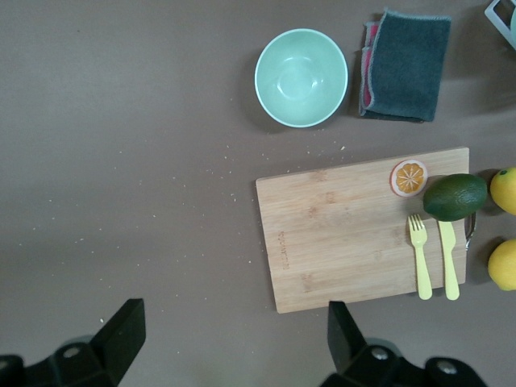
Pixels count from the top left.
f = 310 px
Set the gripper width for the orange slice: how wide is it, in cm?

approx. 5.7 cm

